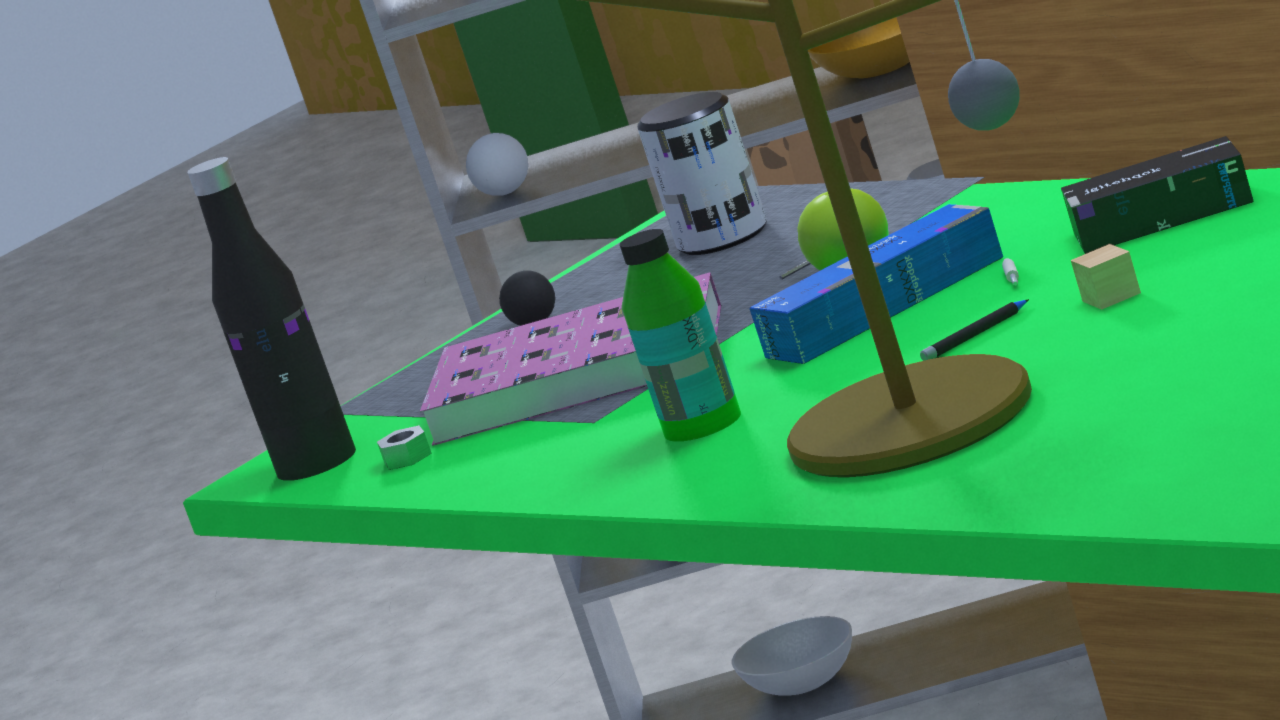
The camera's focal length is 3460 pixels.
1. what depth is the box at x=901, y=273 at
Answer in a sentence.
The photo places the box at x=901, y=273 at a depth of 7.8 feet.
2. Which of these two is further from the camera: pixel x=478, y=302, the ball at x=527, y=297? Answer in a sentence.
Of pixel x=478, y=302 and the ball at x=527, y=297, the one farther from the camera is pixel x=478, y=302.
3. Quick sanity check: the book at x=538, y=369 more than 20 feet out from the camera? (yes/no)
No.
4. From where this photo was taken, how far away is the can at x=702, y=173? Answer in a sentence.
The can at x=702, y=173 sits 8.7 feet from the camera.
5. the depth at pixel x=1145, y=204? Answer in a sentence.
The distance between the lens and pixel x=1145, y=204 is 7.8 feet.
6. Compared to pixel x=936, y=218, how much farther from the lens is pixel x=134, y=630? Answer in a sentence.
Depth-wise, pixel x=134, y=630 exceeds pixel x=936, y=218 by 8.0 feet.
